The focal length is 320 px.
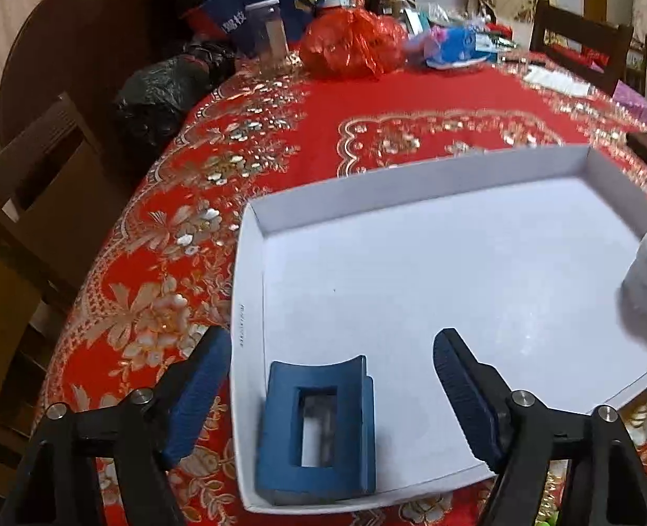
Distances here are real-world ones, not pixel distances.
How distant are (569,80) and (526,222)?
1.800 ft

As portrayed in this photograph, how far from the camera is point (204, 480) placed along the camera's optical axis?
140 millimetres

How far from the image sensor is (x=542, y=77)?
17.84 inches

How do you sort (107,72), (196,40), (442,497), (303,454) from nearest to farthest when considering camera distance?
1. (442,497)
2. (303,454)
3. (107,72)
4. (196,40)

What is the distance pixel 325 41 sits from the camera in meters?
0.509

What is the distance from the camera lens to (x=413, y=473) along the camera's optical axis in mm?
128

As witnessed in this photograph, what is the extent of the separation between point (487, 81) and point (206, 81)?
728mm

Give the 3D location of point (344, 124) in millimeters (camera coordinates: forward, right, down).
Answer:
(381, 26, -174)

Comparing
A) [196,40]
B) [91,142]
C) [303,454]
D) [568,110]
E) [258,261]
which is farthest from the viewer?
[196,40]

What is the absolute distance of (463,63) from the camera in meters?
0.488

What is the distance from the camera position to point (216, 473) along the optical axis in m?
0.143

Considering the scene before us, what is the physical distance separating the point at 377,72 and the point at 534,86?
0.291 metres

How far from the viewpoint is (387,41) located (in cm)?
48.9

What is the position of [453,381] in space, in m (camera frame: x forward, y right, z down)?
(0.092, 0.041, 0.038)

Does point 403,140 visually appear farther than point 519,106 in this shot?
No

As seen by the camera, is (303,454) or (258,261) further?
(258,261)

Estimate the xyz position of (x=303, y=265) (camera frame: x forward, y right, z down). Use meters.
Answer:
(0.230, -0.015, 0.002)

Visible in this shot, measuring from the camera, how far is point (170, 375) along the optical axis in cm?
8.3

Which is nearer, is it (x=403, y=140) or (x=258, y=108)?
(x=403, y=140)

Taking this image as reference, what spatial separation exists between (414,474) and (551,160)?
28.4 centimetres

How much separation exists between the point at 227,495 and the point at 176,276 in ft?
0.576

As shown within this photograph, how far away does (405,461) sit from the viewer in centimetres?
13.3

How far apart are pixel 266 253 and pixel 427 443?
0.174 meters
